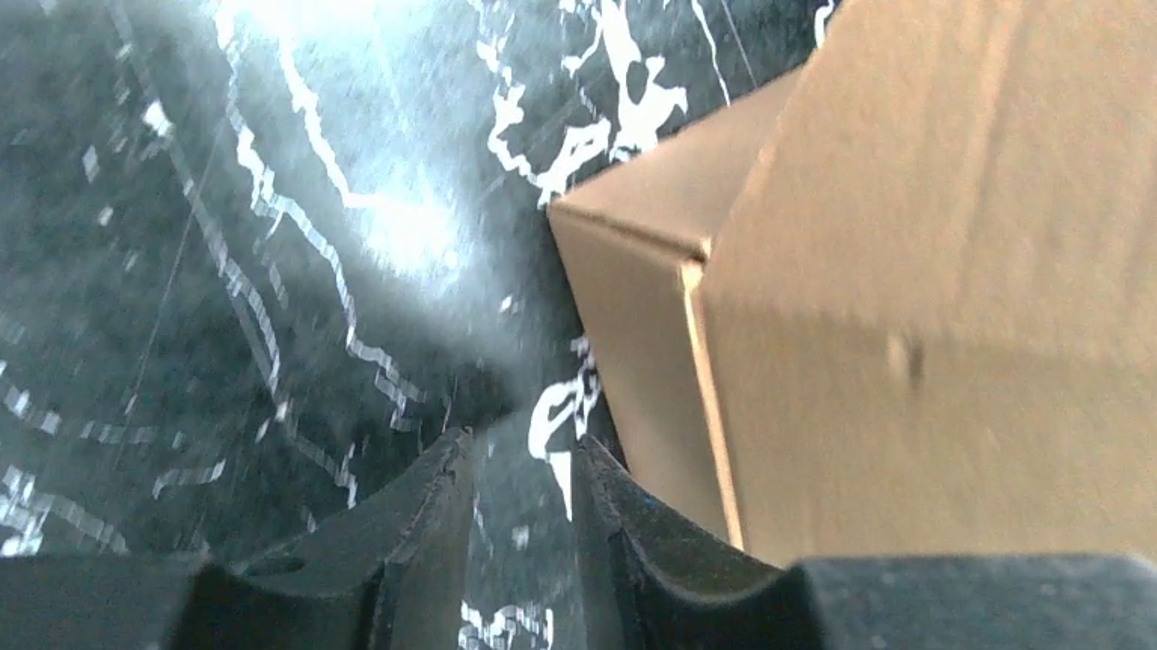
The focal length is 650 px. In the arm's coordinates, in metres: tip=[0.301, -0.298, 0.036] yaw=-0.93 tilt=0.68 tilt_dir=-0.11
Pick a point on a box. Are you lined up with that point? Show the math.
Box: at (872, 267)
Spot straight below the gripper: (489, 417)
Gap right in the picture ≈ 0.022 m
Gap up in the picture ≈ 0.053 m
Picture right, in the arm's axes = (cos(yaw), sin(yaw)) = (cos(-0.93), sin(-0.93)) = (0.598, -0.802)
Picture up, in the arm's axes = (-sin(yaw), cos(yaw)) = (0.802, 0.598)
Move = gap right · picture right + gap up · picture up = 0.022 · (0.598, -0.802) + 0.053 · (0.802, 0.598) = (0.056, 0.014) m
New position = tip + move = (0.301, -0.298) + (0.056, 0.014) = (0.357, -0.284) m
Distance to move = √(0.056² + 0.014²) = 0.058 m
Lined up (within 0.02 m)? 0.058 ≥ 0.02, so no
